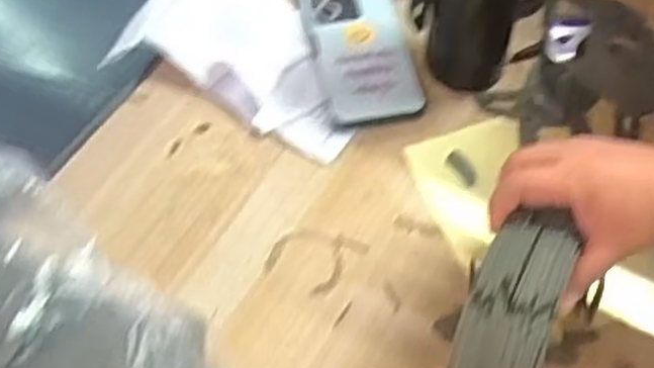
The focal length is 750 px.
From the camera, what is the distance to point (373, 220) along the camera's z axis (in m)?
0.597

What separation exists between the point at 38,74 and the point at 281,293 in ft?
1.842

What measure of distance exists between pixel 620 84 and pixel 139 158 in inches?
15.99

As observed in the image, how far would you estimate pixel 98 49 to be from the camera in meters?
1.158

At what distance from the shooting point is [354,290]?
0.564 meters

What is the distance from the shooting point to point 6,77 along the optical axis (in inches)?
39.29

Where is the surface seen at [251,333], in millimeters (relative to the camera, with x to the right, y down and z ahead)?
(-55, 110, 555)

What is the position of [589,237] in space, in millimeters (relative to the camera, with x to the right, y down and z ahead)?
(161, 32, 442)

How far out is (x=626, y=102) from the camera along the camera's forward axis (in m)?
0.606

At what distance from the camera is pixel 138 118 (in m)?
0.663

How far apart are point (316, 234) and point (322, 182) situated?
48 mm

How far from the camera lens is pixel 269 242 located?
1.952 feet

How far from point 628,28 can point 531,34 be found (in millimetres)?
92

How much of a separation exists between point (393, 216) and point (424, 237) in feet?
0.100

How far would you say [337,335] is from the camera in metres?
0.548

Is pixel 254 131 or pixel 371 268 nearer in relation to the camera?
pixel 371 268

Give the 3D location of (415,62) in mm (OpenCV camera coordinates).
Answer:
(81, -111, 682)

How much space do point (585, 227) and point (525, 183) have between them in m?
0.046

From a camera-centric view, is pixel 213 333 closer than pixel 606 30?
Yes

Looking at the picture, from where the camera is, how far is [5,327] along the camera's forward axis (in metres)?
0.416

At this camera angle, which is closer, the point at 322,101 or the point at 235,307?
the point at 235,307

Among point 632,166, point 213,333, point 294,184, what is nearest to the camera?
point 632,166

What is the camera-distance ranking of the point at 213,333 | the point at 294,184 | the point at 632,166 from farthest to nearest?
the point at 294,184, the point at 213,333, the point at 632,166
